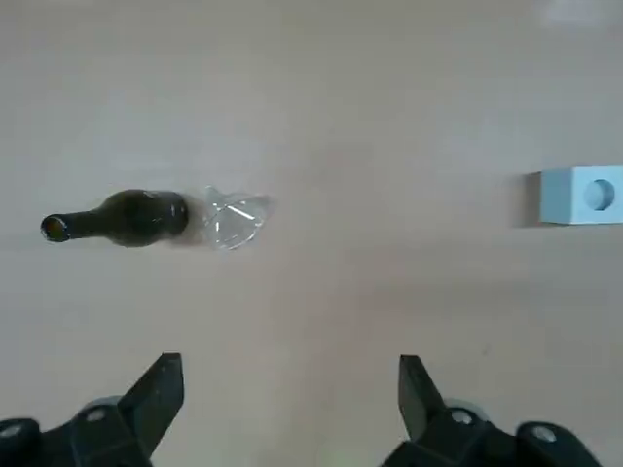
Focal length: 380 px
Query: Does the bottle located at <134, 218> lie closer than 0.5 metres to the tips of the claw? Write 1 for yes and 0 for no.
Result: 1
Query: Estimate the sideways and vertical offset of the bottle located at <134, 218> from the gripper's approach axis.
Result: left 0.238 metres, up 0.033 metres
